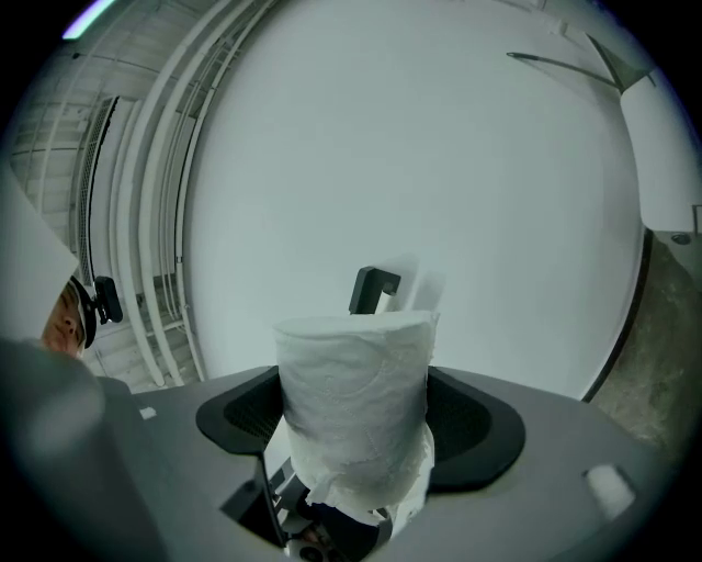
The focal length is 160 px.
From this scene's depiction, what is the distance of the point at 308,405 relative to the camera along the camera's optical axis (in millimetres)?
79

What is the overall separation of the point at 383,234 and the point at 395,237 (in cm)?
3.3

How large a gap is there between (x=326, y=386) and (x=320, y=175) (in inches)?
19.87

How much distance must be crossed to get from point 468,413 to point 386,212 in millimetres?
431

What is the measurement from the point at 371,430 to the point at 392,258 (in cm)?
40.3

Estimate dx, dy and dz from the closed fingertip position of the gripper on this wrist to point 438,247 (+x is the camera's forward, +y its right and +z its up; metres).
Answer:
(0.287, 0.227, 0.143)

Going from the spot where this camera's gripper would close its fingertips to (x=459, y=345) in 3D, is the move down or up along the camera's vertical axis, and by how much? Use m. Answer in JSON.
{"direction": "down", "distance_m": 0.139}

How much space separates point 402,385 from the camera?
0.262 feet

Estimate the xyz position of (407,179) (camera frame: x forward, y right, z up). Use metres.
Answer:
(0.367, 0.138, 0.259)

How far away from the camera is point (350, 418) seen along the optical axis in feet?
0.244

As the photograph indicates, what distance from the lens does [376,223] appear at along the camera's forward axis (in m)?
0.422

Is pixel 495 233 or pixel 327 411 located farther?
pixel 495 233

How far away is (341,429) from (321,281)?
17.43 inches

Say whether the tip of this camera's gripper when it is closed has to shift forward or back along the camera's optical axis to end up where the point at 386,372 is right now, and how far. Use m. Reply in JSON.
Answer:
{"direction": "back", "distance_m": 0.029}

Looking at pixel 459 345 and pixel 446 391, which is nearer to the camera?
pixel 446 391

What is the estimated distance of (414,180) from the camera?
36.4cm

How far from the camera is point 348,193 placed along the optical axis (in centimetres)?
41.8

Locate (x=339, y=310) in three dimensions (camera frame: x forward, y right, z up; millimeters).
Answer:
(503, -40, -85)

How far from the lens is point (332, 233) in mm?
457

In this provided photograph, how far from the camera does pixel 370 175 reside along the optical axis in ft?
1.269

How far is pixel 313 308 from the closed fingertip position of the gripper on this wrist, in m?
0.441

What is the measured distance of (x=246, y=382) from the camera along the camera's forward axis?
0.222 feet

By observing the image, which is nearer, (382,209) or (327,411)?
(327,411)

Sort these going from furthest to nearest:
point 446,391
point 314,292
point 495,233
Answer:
point 314,292 → point 495,233 → point 446,391

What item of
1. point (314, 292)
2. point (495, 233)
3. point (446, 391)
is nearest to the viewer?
point (446, 391)

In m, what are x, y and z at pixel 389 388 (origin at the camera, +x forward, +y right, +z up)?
(0.077, 0.020, -0.055)

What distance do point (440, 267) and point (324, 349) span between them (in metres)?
0.414
